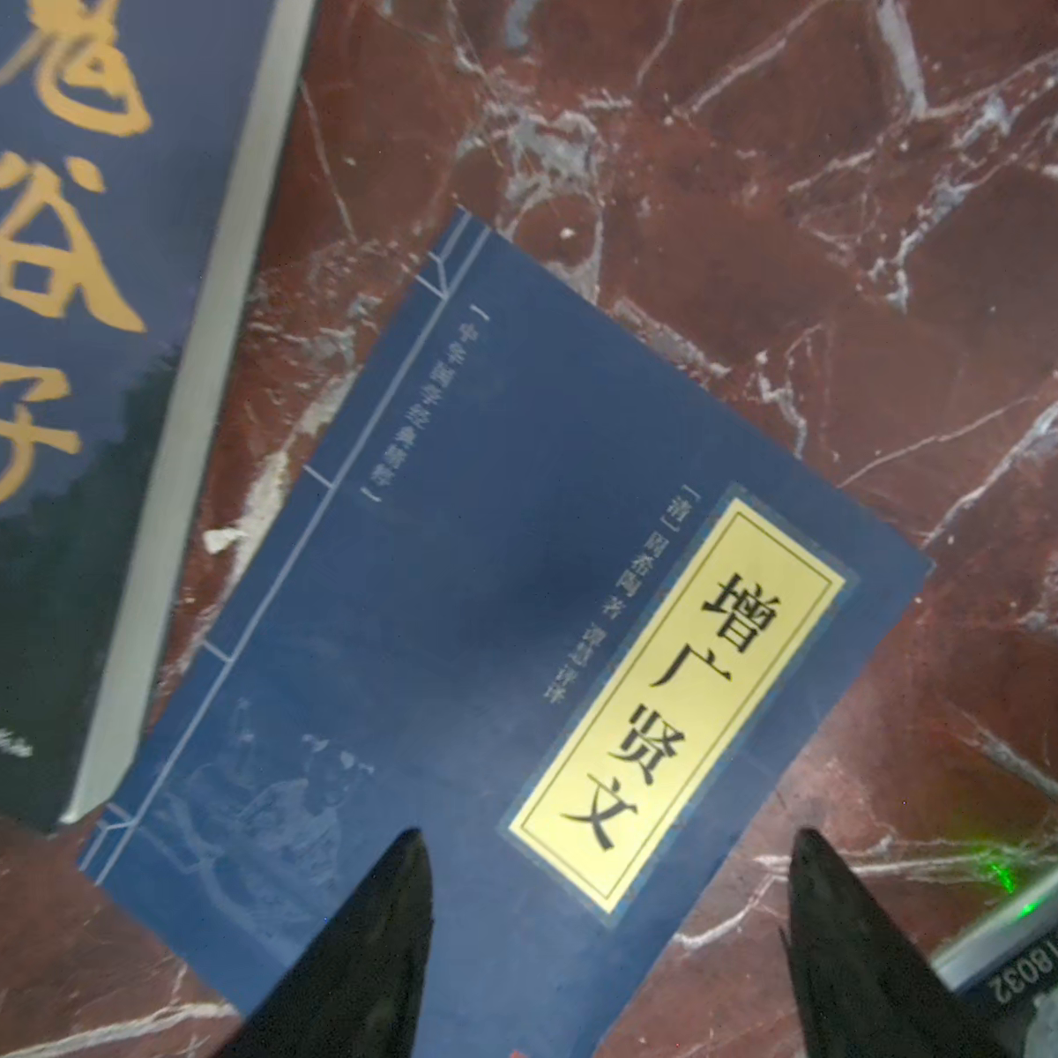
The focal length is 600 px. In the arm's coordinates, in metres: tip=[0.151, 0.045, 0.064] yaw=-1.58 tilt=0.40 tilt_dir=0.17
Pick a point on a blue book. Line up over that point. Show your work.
Blue book: at (558, 611)
Where the gripper would land: (623, 734)
Offset right in the image: about -0.015 m
Offset up in the image: about 0.028 m
Image right, in the arm's axes = (cos(yaw), sin(yaw)) = (cos(-1.58), sin(-1.58)) = (-0.009, -1.000)
Image up, in the arm's axes = (-sin(yaw), cos(yaw)) = (1.000, -0.009)
Move = offset right * image right + offset up * image up = -0.015 * (-0.009, -1.000) + 0.028 * (1.000, -0.009) = (0.028, 0.015) m
New position = tip + move = (0.151, 0.045) + (0.028, 0.015) = (0.179, 0.060) m
Length of the move = sqrt(0.028^2 + 0.015^2) = 0.032 m
Lined up before moving (within 0.02 m)? 0.032 >= 0.02, so no
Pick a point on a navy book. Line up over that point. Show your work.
Navy book: at (29, 156)
Where the gripper would land: (623, 734)
Offset right in the image: about -0.131 m
Offset up in the image: about 0.122 m
Image right, in the arm's axes = (cos(yaw), sin(yaw)) = (cos(-1.58), sin(-1.58)) = (-0.009, -1.000)
Image up, in the arm's axes = (-sin(yaw), cos(yaw)) = (1.000, -0.009)
Move = offset right * image right + offset up * image up = -0.131 * (-0.009, -1.000) + 0.122 * (1.000, -0.009) = (0.123, 0.130) m
New position = tip + move = (0.151, 0.045) + (0.123, 0.130) = (0.274, 0.175) m
Length of the move = sqrt(0.123^2 + 0.130^2) = 0.179 m
Lined up before moving (within 0.02 m)? 0.179 >= 0.02, so no
